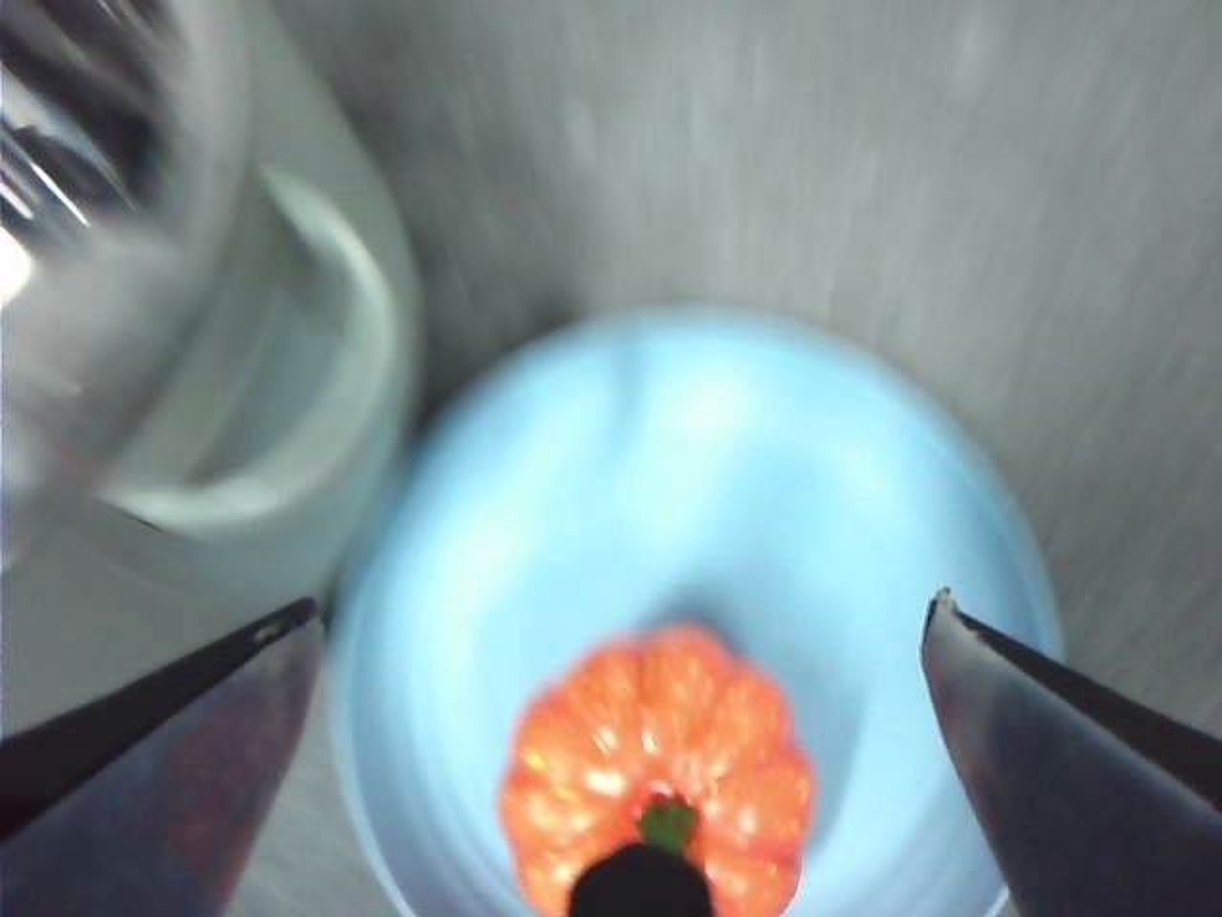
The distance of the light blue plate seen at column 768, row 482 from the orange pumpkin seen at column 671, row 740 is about 0.101 m.
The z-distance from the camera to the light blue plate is 0.278 m.
